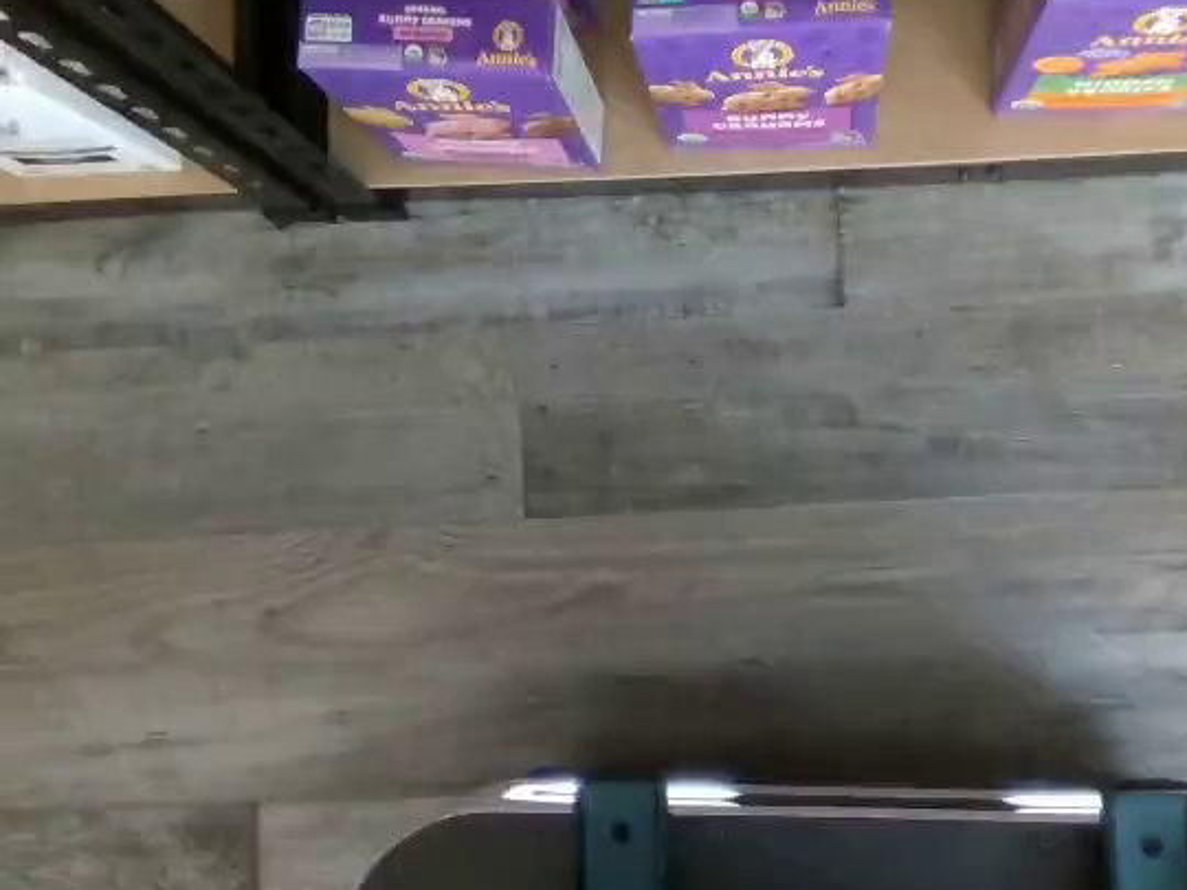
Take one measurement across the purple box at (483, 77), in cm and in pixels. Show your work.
Real size ≈ 17.9 cm
Edge pixels: (301, 69), (595, 83)
Size in pixels = √((595 − 301)² + (83 − 69)²) = 294 px
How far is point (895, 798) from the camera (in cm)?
67.2
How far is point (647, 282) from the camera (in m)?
0.973
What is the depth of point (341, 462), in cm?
97.9
